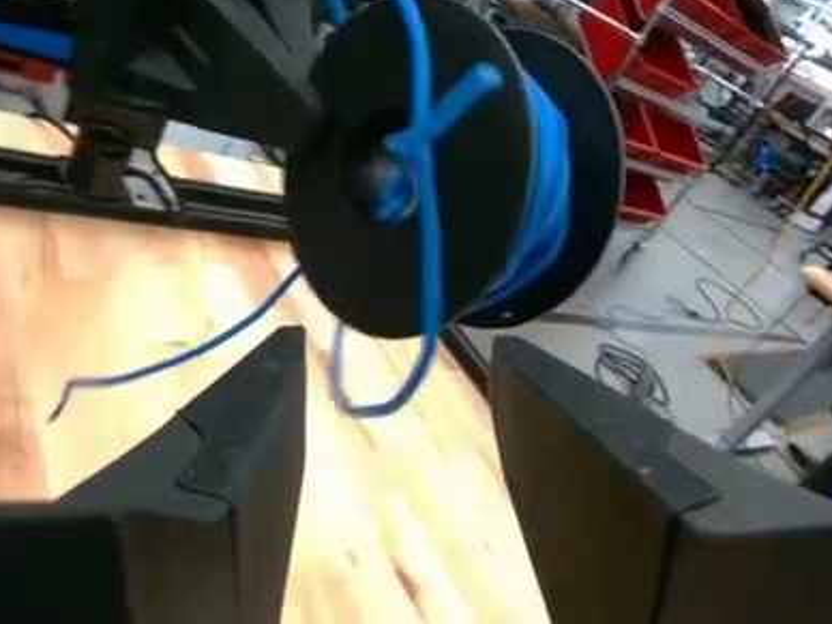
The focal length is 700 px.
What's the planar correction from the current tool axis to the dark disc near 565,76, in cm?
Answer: 3.4 cm right / 3.8 cm up
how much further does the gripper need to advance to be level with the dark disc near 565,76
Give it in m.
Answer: 0.044 m
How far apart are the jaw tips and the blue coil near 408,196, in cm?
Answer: 3.5 cm
